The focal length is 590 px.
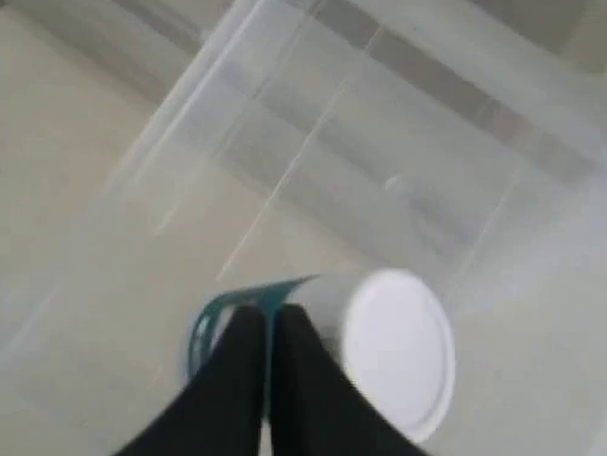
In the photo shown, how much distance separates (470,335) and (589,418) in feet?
0.26

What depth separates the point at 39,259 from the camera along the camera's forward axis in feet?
1.06

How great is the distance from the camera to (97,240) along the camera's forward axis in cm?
33.4

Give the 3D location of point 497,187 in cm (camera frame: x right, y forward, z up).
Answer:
(8.5, 26.4, 1.8)

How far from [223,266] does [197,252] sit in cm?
1.7

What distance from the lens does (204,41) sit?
29.3cm

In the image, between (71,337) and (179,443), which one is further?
(71,337)

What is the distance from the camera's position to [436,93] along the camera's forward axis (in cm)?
23.4

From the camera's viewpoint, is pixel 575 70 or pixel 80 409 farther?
pixel 80 409

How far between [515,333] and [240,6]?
0.24 meters

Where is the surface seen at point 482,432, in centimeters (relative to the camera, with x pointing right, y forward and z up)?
(9.7, 33.9, -11.1)

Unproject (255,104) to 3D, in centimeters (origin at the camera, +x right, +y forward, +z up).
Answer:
(-2.6, 31.7, 6.7)

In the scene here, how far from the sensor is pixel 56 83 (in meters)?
0.36

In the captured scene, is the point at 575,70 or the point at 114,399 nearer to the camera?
the point at 575,70

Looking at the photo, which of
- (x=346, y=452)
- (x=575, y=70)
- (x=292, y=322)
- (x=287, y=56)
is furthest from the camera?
(x=287, y=56)

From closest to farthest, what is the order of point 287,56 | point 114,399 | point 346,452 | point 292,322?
point 346,452 < point 292,322 < point 287,56 < point 114,399

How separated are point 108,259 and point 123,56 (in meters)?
0.12

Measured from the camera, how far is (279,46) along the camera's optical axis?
0.867 feet

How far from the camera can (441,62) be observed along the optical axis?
220 mm

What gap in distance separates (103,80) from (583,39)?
28.7cm

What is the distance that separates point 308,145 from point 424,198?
2.70 inches

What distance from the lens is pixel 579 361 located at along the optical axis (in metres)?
0.36

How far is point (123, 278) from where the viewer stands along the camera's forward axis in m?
0.33
